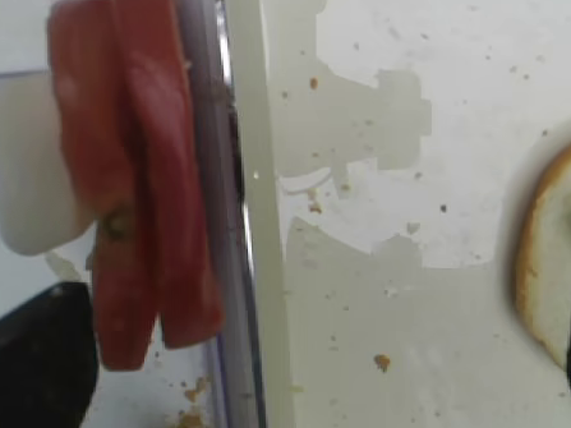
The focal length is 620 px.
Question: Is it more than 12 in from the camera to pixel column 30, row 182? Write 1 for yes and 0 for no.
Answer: 0

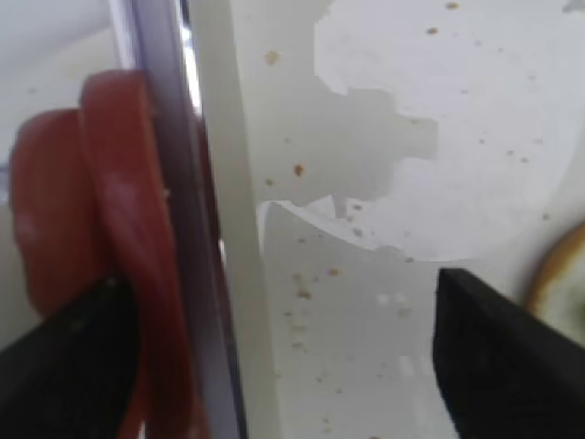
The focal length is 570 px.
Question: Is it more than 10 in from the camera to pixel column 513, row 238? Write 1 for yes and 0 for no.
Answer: 0

